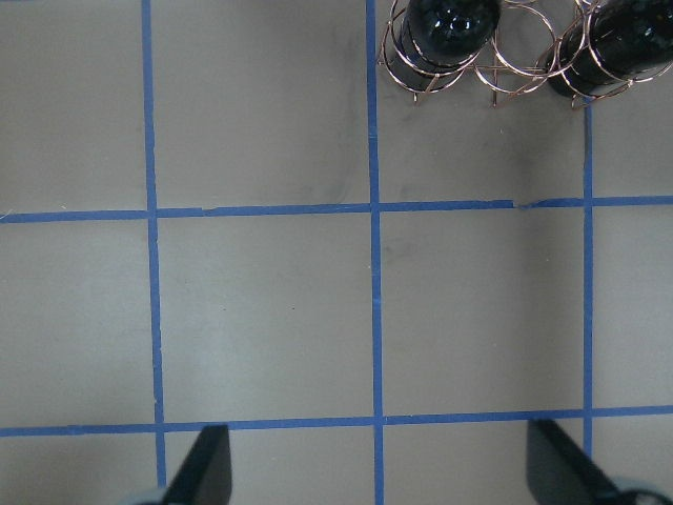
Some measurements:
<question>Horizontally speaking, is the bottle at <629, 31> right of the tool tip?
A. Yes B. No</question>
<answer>A</answer>
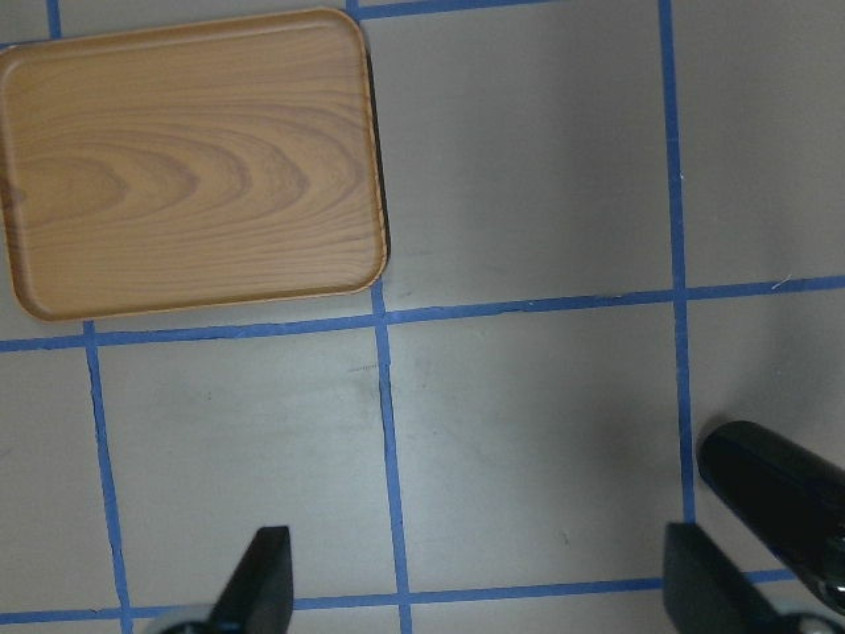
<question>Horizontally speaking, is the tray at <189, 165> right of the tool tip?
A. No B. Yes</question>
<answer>A</answer>
